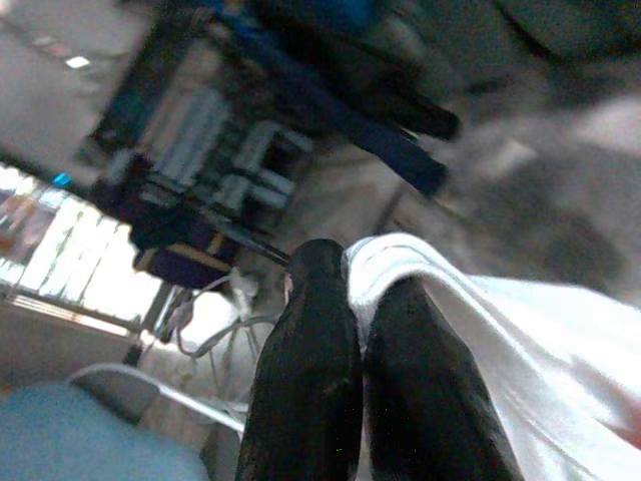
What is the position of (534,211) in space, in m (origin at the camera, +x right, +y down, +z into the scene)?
(0.495, -0.061, 0.928)

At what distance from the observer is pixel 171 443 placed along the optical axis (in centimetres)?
77.4

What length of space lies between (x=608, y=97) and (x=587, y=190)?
0.24m

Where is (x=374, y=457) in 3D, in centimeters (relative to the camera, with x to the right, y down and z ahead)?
(0.9, 3.7, 6.8)

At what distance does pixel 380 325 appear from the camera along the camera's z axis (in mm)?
67

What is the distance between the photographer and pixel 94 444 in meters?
0.71

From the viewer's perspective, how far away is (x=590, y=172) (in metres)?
0.88

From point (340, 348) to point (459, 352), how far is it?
0.062 ft

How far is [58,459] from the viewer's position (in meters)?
0.69

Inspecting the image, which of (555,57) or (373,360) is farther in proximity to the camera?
(555,57)

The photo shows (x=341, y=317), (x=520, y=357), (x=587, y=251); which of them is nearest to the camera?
(x=341, y=317)

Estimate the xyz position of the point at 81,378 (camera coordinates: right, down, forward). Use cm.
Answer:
(-47.1, 27.6, 78.4)

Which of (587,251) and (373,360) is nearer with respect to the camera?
(373,360)

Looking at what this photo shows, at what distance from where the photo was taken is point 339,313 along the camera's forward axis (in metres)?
0.07

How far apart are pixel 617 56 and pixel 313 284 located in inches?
46.54

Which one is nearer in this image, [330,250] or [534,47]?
[330,250]

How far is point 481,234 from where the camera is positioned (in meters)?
1.00

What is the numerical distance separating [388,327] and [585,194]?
3.243 ft

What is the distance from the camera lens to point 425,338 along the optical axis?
0.206 feet

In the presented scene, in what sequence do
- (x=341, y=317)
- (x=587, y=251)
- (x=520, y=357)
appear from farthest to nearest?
1. (x=587, y=251)
2. (x=520, y=357)
3. (x=341, y=317)

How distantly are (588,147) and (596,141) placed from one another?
19 mm

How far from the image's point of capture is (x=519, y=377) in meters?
0.09
